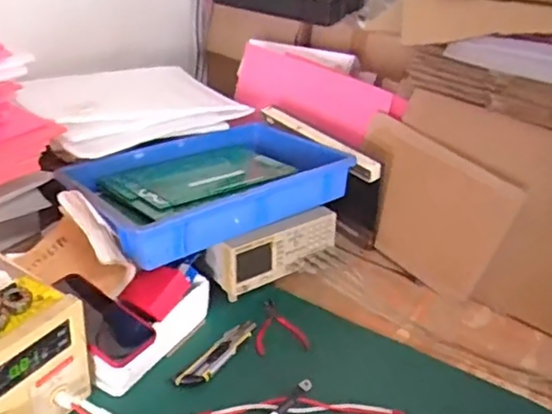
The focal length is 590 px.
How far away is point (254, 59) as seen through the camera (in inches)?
50.16

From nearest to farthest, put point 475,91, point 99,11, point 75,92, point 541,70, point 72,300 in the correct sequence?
point 72,300
point 541,70
point 475,91
point 75,92
point 99,11

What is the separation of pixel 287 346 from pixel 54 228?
0.387 meters

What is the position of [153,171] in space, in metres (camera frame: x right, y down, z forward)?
(-0.211, -0.061, 1.018)

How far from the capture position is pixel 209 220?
830 mm

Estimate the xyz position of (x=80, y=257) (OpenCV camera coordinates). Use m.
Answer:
(-0.283, 0.073, 0.855)

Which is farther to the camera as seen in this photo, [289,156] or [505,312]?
[289,156]

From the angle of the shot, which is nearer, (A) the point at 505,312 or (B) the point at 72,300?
(B) the point at 72,300

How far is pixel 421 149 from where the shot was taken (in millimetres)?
1030

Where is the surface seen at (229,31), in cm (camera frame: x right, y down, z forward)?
(-12.4, -46.5, 156.5)

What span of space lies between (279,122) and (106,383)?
582 mm

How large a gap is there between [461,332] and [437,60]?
46.3cm

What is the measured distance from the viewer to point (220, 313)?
3.085 ft

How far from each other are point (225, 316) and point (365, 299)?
224 millimetres

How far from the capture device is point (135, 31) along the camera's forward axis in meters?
1.596

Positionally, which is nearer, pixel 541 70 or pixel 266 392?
pixel 266 392

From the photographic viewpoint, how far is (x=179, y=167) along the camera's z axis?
1.062 metres

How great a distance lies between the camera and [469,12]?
1.115 metres

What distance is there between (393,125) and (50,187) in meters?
0.604

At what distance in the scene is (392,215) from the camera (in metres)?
1.135

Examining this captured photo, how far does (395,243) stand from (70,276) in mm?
609

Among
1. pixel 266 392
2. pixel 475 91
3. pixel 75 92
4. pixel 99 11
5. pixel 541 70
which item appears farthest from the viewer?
pixel 99 11

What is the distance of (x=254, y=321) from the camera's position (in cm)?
91.4
